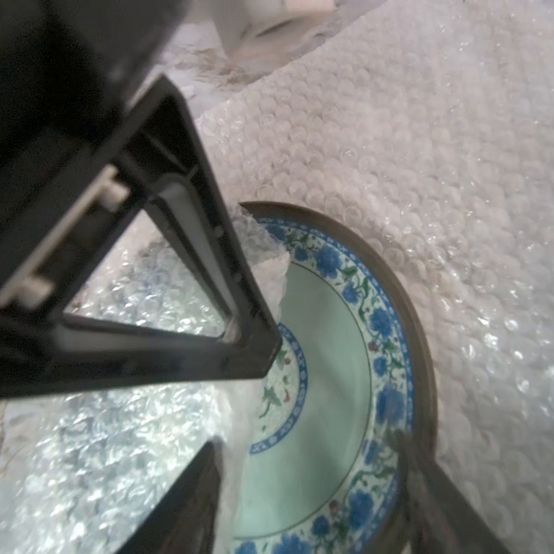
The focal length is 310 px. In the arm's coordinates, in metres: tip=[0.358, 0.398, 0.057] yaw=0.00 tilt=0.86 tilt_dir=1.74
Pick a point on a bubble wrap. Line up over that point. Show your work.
Bubble wrap: pixel (547, 189)
Where the gripper would land: (327, 443)
Error right in the picture ~ 0.101 m
Error up in the picture ~ 0.098 m
Picture right, in the arm's axes = (cos(yaw), sin(yaw)) = (cos(0.00), sin(0.00)) = (1.000, 0.000)
Picture up, in the arm's axes = (-sin(yaw), cos(yaw)) = (0.000, 1.000)
Move = error right * picture right + error up * picture up = 0.101 * (1.000, 0.000) + 0.098 * (0.000, 1.000) = (0.101, 0.098) m
Goal = tip + move = (0.358, 0.398) + (0.101, 0.098) = (0.459, 0.496) m
Distance to move = sqrt(0.101**2 + 0.098**2) = 0.141 m
Lined up before the move (within 0.02 m)? 0.141 >= 0.02, so no
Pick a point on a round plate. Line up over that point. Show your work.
Round plate: pixel (350, 379)
Where the gripper would land: (327, 443)
Error right in the picture ~ 0.010 m
Error up in the picture ~ 0.022 m
Picture right, in the arm's axes = (cos(yaw), sin(yaw)) = (cos(0.00), sin(0.00)) = (1.000, 0.000)
Picture up, in the arm's axes = (-sin(yaw), cos(yaw)) = (0.000, 1.000)
Move = error right * picture right + error up * picture up = 0.010 * (1.000, 0.000) + 0.022 * (0.000, 1.000) = (0.010, 0.022) m
Goal = tip + move = (0.358, 0.398) + (0.010, 0.022) = (0.368, 0.420) m
Distance to move = sqrt(0.010**2 + 0.022**2) = 0.024 m
Lined up before the move (within 0.02 m)? 0.024 >= 0.02, so no
